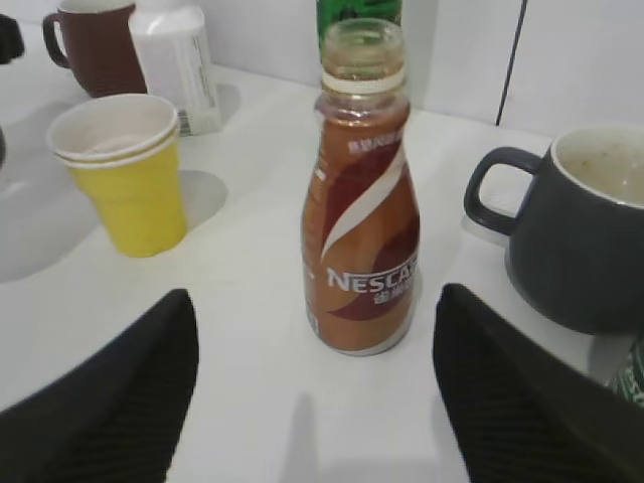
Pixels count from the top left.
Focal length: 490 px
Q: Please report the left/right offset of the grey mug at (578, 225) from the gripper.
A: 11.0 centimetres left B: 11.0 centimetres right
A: B
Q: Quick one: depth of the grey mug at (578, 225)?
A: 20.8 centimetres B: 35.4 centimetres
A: A
